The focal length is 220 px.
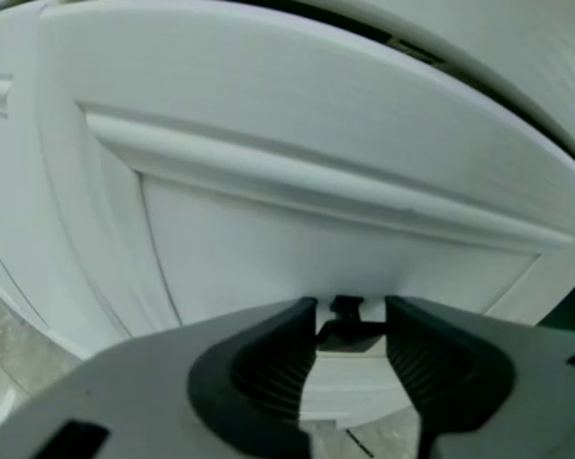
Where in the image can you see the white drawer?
(324,212)

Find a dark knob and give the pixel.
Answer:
[352,317]

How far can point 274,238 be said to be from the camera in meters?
0.10

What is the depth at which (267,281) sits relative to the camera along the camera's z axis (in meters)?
0.11

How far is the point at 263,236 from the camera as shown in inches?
3.80

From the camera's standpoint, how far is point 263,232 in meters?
0.10
